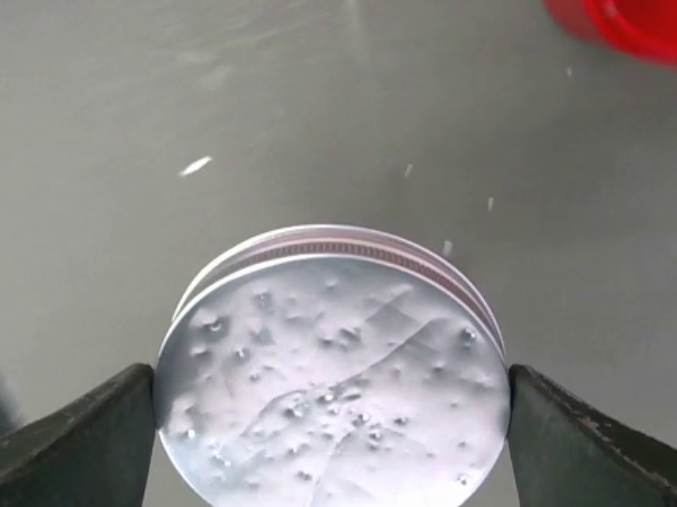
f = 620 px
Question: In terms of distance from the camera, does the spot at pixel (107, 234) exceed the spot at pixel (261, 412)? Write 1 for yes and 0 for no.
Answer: 1

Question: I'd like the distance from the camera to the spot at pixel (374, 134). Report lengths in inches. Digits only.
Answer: 7.9

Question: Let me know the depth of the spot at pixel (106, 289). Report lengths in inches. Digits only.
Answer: 9.2

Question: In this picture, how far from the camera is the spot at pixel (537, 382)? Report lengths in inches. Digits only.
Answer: 5.1

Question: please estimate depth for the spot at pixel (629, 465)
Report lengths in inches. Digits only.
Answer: 3.4

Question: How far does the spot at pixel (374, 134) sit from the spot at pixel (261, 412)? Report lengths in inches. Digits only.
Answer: 4.0

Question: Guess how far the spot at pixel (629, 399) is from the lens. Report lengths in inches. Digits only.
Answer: 8.8

